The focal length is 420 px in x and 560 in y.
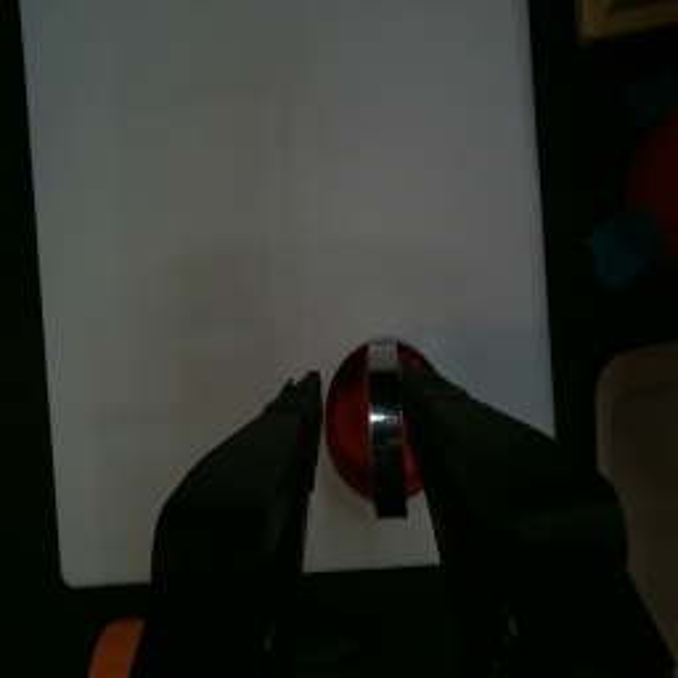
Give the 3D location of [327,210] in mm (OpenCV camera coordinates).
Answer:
(-5, -47, 203)

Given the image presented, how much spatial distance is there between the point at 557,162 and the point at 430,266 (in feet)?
0.224

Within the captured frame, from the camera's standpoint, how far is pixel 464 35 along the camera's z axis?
0.195 metres

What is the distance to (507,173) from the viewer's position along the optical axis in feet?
0.635

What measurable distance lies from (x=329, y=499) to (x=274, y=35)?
17.4cm

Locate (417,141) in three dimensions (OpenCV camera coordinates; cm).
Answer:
(3.9, -7.1, 19.8)

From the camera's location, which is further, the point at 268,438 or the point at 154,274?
the point at 154,274

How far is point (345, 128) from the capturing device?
0.661ft

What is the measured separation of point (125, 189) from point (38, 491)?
0.428 feet

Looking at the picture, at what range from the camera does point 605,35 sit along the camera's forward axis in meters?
0.183

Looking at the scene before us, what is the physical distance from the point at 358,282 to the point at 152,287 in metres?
0.107

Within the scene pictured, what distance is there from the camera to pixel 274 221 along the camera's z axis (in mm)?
206

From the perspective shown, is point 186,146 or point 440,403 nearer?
point 440,403

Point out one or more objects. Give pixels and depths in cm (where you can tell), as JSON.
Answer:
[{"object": "board", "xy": [268, 242], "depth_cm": 20.6}, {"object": "cutter", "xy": [393, 438]}]

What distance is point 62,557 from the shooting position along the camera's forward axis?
0.720ft

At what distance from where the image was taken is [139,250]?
214 millimetres

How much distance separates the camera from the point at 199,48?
0.687 ft
